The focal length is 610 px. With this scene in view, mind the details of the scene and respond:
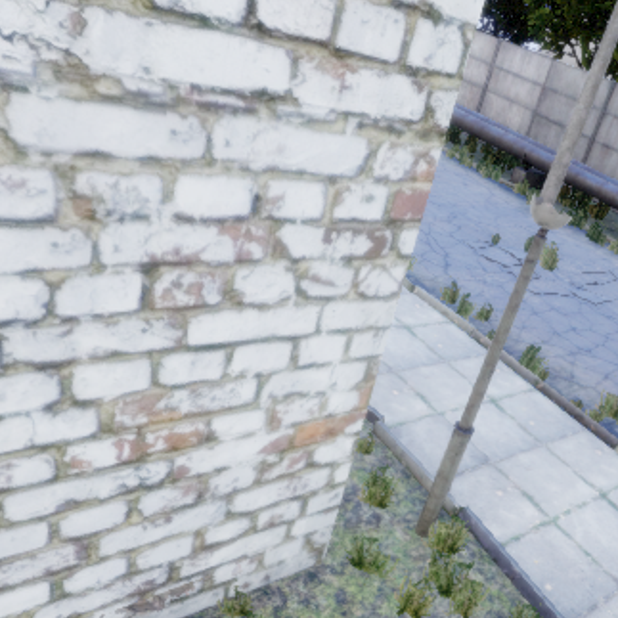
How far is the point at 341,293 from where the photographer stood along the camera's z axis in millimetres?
3761

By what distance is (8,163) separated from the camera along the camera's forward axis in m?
2.62

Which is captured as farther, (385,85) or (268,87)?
(385,85)

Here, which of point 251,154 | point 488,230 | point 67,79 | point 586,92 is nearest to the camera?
point 67,79

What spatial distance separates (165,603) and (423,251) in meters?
9.62

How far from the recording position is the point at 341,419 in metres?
4.36

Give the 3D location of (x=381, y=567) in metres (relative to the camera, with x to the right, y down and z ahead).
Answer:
(0.63, 2.25, 5.06)

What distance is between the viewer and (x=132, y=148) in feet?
9.20

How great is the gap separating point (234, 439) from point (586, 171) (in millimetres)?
17869

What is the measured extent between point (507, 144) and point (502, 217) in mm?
5372

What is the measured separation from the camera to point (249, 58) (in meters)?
2.85

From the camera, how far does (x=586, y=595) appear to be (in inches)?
205

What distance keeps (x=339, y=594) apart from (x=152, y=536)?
182cm

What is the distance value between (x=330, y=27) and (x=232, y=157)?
28.3 inches

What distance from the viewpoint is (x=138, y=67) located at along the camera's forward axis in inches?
105

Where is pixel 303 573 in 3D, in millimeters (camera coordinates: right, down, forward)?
(-43, 2266, 5080)

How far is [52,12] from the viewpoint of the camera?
2.47 meters

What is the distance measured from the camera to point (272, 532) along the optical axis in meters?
4.60

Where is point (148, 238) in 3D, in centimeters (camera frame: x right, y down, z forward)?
(-69, -29, 302)

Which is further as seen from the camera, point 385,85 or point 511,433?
point 511,433

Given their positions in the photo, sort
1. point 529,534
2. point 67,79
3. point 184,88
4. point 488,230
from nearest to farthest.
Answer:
point 67,79 < point 184,88 < point 529,534 < point 488,230

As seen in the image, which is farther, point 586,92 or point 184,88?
point 586,92

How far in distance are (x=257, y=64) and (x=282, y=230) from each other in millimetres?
791
